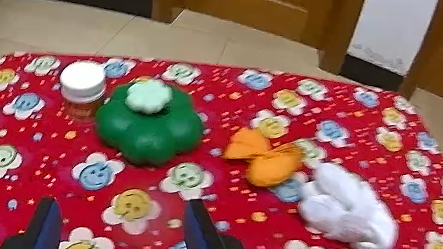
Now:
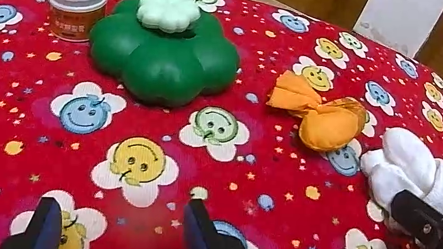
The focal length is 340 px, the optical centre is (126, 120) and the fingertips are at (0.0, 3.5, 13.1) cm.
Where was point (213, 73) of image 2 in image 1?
[181, 140]
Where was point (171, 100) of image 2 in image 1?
[154, 161]
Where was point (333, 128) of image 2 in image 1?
[272, 170]
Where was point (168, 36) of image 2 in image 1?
[149, 115]
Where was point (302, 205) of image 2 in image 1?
[251, 226]
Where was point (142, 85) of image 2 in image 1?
[133, 153]
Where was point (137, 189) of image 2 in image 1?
[132, 223]
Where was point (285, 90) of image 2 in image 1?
[239, 144]
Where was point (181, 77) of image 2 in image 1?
[159, 145]
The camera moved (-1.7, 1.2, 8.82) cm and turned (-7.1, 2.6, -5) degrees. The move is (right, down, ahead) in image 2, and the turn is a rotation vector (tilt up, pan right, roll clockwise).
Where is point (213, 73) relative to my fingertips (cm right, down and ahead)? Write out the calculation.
Match in image 1: (181, 140)
Lens distortion: small
With the camera's turn undone = (181, 140) rotated by (7.1, -2.6, 5) degrees = (165, 102)
Shift in x = 165 - 213 = -48 px
Pixels from centre = 165 - 126 = 39 px
Depth = (focal length · move right - pixels from centre · move ahead) / shift = (340 · (-1.7) - 39 · 8.82) / (-48) = (-578 - 343.98) / (-48) = -921.98 / (-48) = 19.2 cm
Right of the camera = (x - centre x) · depth / focal length = (213 - 126) · 19.2 / 340 = 4.9 cm
Down from the camera = (y - centre y) · depth / focal length = (73 - 120) · 19.2 / 340 = -2.7 cm
Offset = (right, down, depth) - fingertips = (4.9, -2.7, 19.2) - (0.0, 3.5, 13.1) = (4.9, -6.2, 6.1) cm
Between the fingers? no
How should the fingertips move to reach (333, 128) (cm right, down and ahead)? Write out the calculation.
Match in image 1: (272, 170)
Lens distortion: too large to triangulate
Depth ≈ 16.8 cm
Right of the camera ≈ 11.8 cm
Down from the camera ≈ 0.5 cm
Offset = (right, down, depth) - fingertips = (11.8, 0.5, 16.8) - (0.0, 3.5, 13.1) = (11.8, -3.0, 3.7) cm
Between the fingers? no
